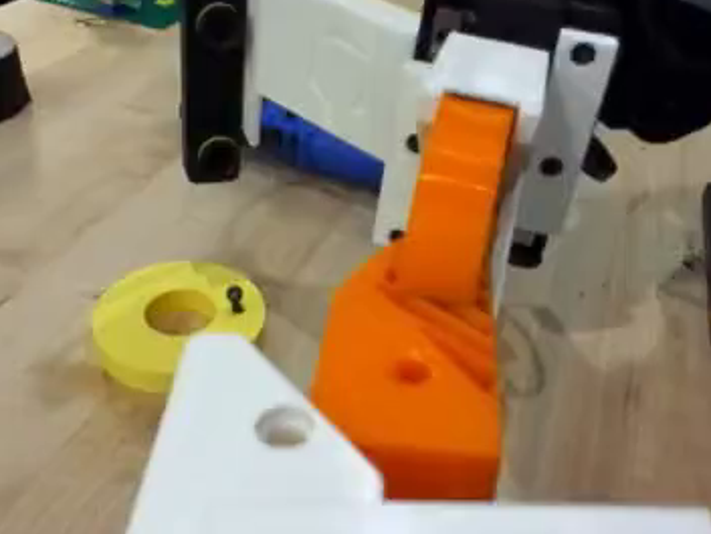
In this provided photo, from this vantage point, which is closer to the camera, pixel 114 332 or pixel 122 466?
pixel 122 466

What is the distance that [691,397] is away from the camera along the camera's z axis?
0.397 metres

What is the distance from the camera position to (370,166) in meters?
0.518

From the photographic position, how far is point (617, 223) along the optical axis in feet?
1.737

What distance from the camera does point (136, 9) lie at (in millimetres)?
781

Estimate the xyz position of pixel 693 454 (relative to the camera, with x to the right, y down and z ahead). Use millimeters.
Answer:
(169, 93, 365)

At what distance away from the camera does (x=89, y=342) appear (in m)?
0.394

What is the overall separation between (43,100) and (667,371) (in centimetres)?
51.4

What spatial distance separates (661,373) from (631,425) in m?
0.050

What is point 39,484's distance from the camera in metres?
0.325

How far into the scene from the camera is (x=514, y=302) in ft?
1.469

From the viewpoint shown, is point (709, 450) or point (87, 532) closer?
point (87, 532)

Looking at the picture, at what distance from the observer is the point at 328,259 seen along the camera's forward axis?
468mm

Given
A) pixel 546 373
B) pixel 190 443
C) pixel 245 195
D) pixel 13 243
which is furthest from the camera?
pixel 245 195

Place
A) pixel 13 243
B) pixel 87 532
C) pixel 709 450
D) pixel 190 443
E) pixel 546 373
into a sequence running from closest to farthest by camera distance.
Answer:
pixel 190 443 < pixel 87 532 < pixel 709 450 < pixel 546 373 < pixel 13 243

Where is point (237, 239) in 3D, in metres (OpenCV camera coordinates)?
(-0.076, -0.018, 0.477)

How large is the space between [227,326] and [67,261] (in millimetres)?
125

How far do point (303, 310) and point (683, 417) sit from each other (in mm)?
214

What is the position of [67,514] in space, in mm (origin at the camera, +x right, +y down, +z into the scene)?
(-120, 103, 314)

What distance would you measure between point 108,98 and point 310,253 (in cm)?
27.0

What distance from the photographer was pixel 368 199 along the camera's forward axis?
529mm

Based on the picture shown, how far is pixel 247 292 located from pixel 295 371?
56 mm
